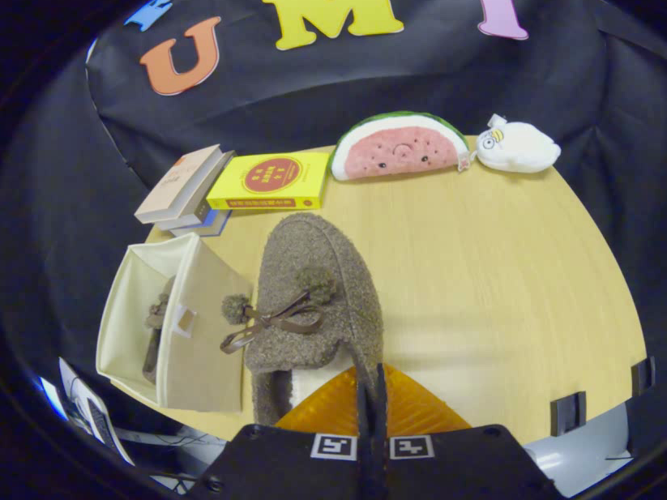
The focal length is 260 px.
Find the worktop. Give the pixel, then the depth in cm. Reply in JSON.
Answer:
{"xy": [505, 279], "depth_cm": 34.6}

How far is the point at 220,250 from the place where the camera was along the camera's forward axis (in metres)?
0.523

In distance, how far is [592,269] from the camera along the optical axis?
0.298 metres

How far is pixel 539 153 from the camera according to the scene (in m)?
0.393

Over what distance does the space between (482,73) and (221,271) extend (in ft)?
2.929

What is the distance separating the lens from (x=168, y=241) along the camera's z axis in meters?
0.332

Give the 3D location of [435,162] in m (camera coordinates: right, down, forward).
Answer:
(0.215, -0.221, 0.508)

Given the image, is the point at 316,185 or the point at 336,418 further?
the point at 316,185

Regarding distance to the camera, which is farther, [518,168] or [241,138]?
[241,138]

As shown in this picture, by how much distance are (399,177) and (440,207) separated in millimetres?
145

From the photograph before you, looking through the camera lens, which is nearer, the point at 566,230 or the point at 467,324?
the point at 467,324

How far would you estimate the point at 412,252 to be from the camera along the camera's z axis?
424 mm

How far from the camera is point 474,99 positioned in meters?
0.600

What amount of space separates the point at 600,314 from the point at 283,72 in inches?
40.44

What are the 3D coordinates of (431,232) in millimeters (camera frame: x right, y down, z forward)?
(174, -37, 445)

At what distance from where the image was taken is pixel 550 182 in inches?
17.72

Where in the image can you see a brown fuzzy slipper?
(318, 296)

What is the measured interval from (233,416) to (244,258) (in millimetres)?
331

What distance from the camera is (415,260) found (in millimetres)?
412
